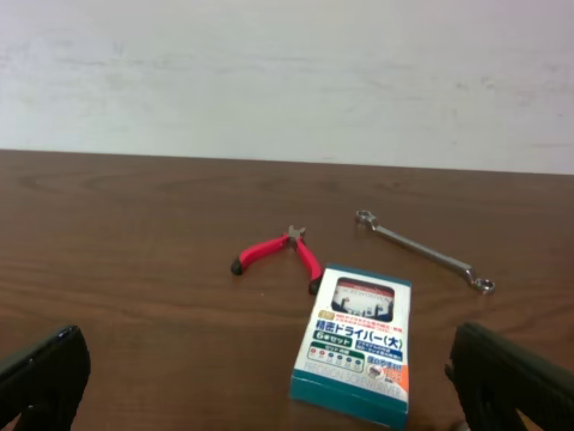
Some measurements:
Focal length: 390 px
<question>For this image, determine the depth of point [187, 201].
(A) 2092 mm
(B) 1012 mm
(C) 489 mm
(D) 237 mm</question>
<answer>C</answer>
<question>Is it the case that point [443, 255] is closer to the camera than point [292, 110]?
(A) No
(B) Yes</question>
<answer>B</answer>
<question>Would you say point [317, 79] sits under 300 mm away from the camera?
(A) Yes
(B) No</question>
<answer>B</answer>
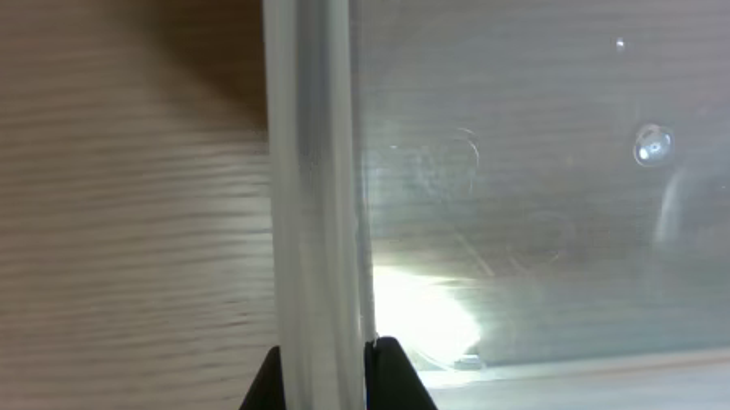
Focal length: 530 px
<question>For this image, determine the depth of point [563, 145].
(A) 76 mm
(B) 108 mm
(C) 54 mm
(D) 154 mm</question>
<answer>D</answer>
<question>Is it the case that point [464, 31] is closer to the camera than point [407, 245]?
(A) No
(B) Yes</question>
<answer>B</answer>
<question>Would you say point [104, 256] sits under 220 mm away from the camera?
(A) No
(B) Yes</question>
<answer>B</answer>
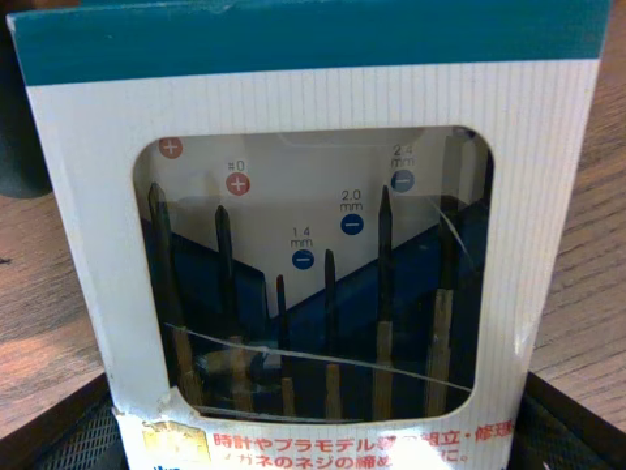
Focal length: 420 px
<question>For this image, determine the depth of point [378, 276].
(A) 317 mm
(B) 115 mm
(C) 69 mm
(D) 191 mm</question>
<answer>C</answer>
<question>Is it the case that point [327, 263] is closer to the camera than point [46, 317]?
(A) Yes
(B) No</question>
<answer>A</answer>
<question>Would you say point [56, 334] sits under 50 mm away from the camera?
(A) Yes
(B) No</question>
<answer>B</answer>
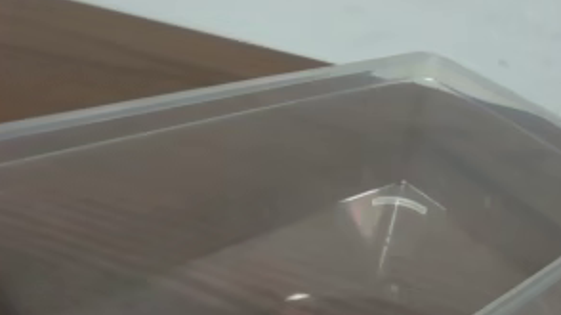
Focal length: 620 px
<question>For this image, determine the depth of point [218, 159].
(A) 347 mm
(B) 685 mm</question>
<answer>A</answer>
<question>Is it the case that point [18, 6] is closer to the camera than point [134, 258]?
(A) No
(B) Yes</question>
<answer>A</answer>
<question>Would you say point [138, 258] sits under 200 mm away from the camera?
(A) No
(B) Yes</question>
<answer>A</answer>
